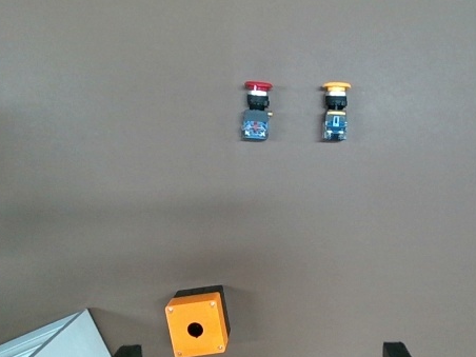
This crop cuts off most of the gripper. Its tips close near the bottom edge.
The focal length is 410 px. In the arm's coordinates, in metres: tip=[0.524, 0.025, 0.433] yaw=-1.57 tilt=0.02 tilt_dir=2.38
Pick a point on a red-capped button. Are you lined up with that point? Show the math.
Red-capped button: at (253, 84)
Spot straight below the gripper: (284, 203)
Gap right in the picture ≈ -0.039 m
Gap up in the picture ≈ 0.166 m
Picture right, in the arm's axes = (cos(yaw), sin(yaw)) = (cos(-1.57), sin(-1.57)) = (0.001, -1.000)
Picture up, in the arm's axes = (-sin(yaw), cos(yaw)) = (1.000, 0.001)
Move = gap right * picture right + gap up * picture up = -0.039 * (0.001, -1.000) + 0.166 * (1.000, 0.001) = (0.166, 0.039) m
Target = tip + move = (0.524, 0.025) + (0.166, 0.039) = (0.690, 0.064) m
Distance to move = sqrt(0.166^2 + 0.039^2) = 0.171 m
Lined up (within 0.02 m)? 0.171 >= 0.02, so no
